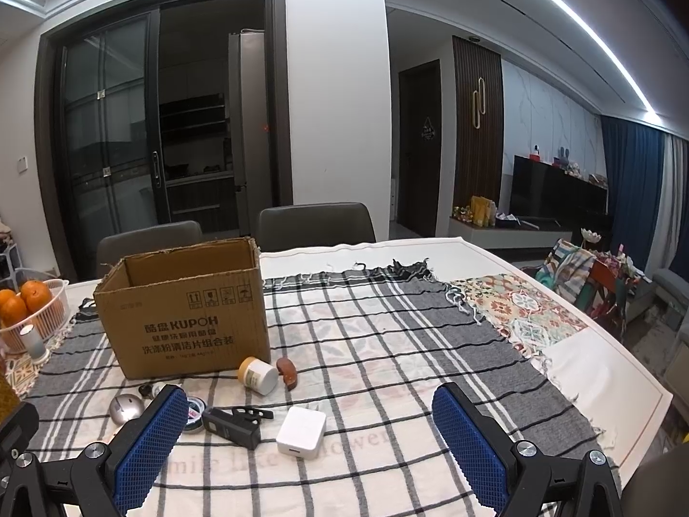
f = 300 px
| width of the small bottle at pixel (257, 376) in scene | 52 millimetres |
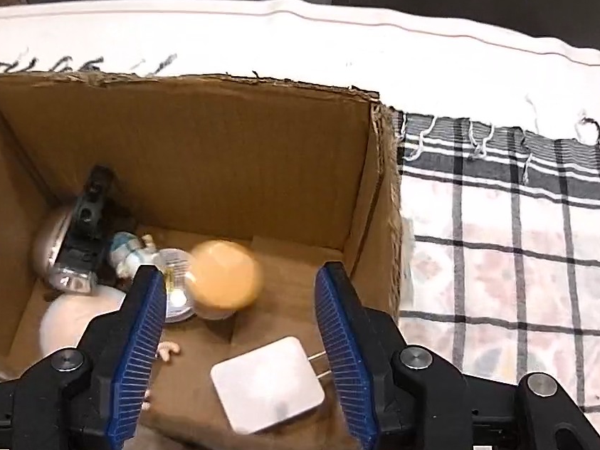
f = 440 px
| width of the tan lid in scene | 40 millimetres |
